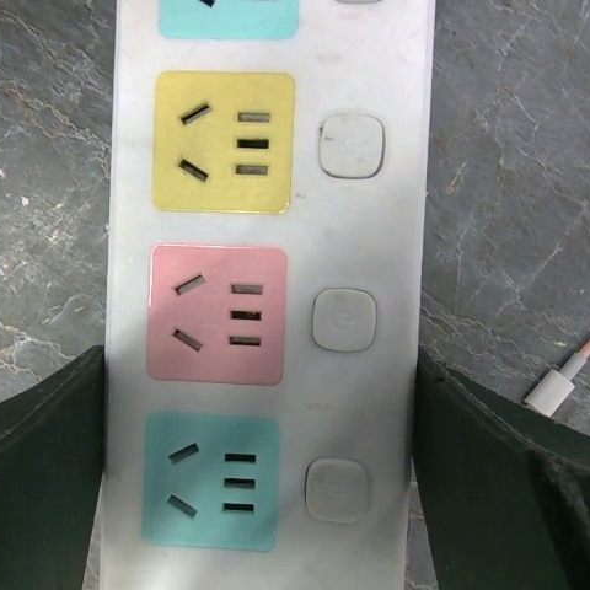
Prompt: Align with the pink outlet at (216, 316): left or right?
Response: The pink outlet at (216, 316)? left.

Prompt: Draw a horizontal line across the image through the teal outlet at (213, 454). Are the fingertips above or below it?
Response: In the image, the fingertips are above the teal outlet at (213, 454).

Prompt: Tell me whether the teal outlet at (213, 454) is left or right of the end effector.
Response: The answer is left.

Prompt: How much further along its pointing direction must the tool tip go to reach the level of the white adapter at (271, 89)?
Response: The white adapter is 1.3 in ahead.

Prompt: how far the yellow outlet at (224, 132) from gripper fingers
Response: I estimate 2.4 in.

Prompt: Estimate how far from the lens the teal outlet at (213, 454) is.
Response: 5.0 in.

